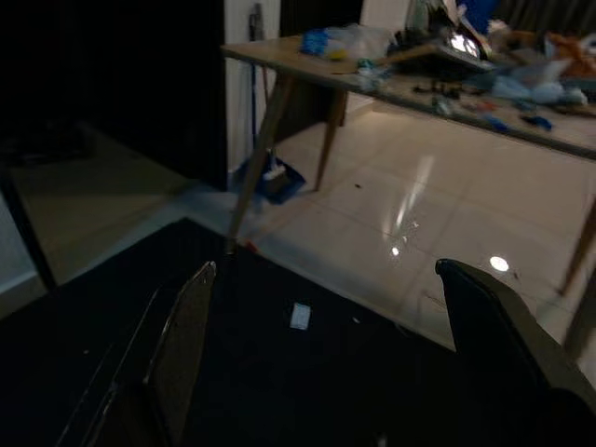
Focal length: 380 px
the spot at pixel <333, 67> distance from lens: 92 centimetres
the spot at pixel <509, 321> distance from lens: 8 centimetres
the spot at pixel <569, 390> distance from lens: 6 centimetres
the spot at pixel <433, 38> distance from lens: 95 centimetres
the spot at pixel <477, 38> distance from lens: 103 centimetres
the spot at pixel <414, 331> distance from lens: 116 centimetres
